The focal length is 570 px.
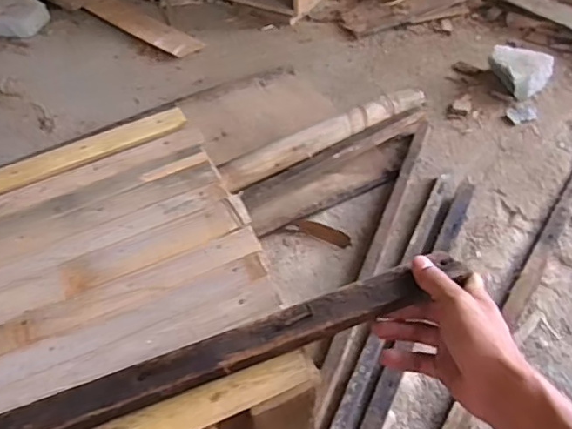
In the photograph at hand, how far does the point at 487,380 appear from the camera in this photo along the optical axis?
0.415 meters

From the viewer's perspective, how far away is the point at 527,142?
3.901 feet

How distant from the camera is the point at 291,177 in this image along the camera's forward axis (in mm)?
1090

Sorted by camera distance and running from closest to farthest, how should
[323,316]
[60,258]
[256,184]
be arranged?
1. [323,316]
2. [60,258]
3. [256,184]

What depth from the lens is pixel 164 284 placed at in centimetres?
53.0

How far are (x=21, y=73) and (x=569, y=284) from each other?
133.9 cm

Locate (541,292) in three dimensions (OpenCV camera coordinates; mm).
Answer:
(442, 136, 998)

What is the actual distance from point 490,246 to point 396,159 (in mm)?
267

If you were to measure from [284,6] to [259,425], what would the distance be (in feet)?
4.324

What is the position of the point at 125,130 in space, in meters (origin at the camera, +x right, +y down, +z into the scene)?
(-0.183, -0.096, 0.656)

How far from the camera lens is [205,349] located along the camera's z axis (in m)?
0.456

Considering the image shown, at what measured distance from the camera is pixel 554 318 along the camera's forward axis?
970 mm

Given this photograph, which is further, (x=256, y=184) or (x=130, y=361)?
(x=256, y=184)

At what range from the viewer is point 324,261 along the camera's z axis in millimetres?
1027

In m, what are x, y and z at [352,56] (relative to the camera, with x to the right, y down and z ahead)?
(0.165, -0.396, 1.424)

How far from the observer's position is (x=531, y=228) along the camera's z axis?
1.058 meters

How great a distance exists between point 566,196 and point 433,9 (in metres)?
0.653

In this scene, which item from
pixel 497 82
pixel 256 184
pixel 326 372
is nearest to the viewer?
pixel 326 372

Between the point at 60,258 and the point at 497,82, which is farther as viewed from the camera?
the point at 497,82

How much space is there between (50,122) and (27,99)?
0.394 feet

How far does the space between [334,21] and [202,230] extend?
3.637ft

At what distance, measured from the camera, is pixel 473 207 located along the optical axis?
1.085 metres

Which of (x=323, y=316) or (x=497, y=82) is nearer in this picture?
(x=323, y=316)
